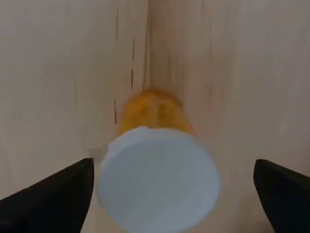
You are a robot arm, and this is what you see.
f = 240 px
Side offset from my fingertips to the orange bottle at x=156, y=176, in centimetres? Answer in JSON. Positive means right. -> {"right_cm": -1.0}
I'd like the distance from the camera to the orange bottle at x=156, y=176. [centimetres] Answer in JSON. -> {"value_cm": 8.3}
